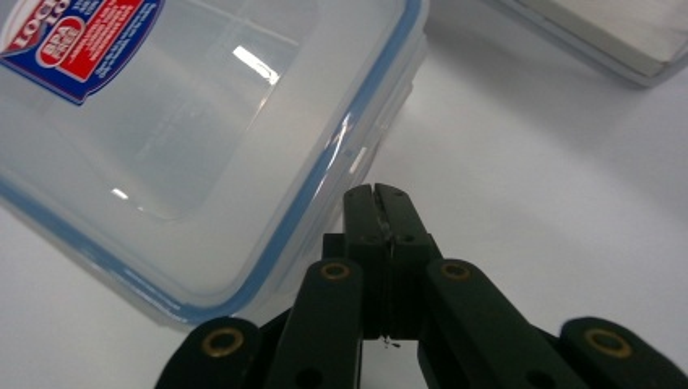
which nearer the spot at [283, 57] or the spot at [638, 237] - the spot at [638, 237]
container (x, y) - [187, 122]
